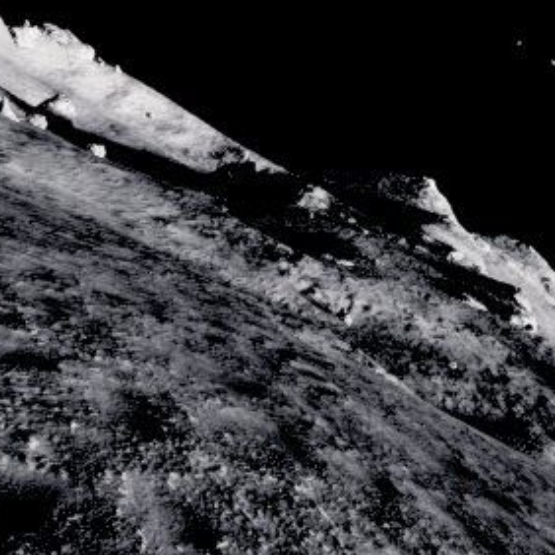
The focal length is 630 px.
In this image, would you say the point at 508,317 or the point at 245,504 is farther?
the point at 508,317

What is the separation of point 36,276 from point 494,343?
37.8 metres

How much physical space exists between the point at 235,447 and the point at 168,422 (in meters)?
0.67

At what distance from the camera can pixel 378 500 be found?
658 centimetres

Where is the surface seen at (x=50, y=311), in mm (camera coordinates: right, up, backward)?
(-2481, -372, -6651)

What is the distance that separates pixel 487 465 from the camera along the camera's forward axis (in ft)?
42.7

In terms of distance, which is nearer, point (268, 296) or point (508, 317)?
point (268, 296)

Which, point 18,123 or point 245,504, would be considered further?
point 18,123

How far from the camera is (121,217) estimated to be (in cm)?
2583

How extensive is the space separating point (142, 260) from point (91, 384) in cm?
1137

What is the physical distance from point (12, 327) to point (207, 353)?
158 inches

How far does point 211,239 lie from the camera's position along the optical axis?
30767mm

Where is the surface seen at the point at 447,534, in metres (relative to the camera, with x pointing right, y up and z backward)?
(1.52, -2.36, -6.78)

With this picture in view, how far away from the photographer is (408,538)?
19.3 ft

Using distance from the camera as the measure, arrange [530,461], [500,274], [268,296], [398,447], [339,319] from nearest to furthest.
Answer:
[398,447] → [530,461] → [268,296] → [339,319] → [500,274]

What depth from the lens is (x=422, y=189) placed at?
82.9 metres

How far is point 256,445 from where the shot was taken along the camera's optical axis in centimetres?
608

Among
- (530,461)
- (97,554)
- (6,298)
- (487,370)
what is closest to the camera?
(97,554)

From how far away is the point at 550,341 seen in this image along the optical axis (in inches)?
2044

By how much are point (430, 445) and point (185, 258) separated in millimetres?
14460

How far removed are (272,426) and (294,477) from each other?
1.40m

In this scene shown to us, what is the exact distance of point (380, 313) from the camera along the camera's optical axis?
109ft

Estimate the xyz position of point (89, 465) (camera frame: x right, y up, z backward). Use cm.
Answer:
(-111, -107, -371)
